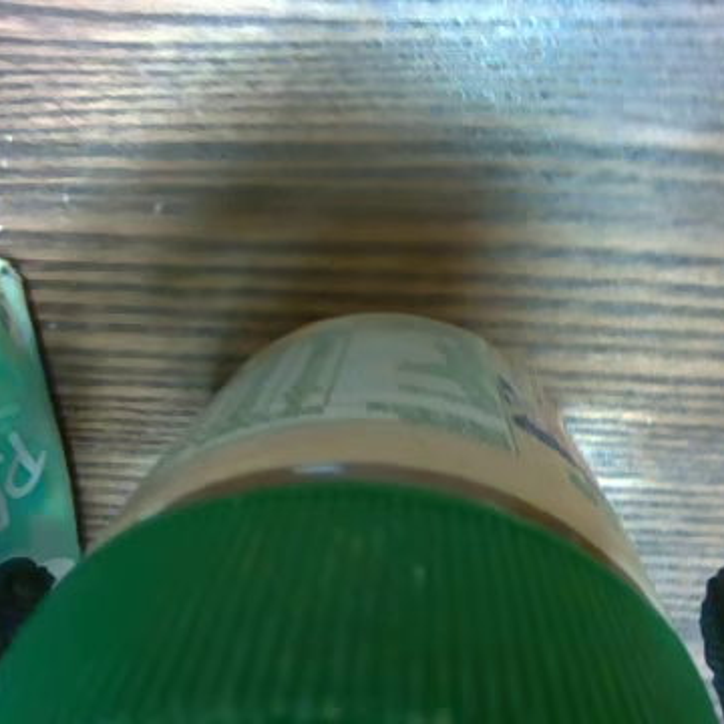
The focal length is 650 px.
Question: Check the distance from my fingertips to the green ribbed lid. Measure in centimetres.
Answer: Approx. 5.0cm

